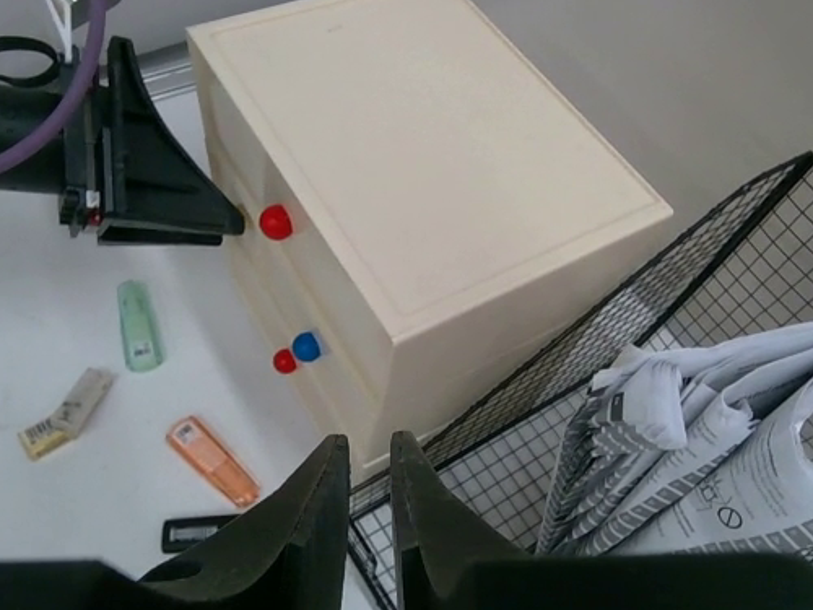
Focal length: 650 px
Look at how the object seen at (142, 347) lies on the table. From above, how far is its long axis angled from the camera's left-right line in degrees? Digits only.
69
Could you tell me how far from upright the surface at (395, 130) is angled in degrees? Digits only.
89
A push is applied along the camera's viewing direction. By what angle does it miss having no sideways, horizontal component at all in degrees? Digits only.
34
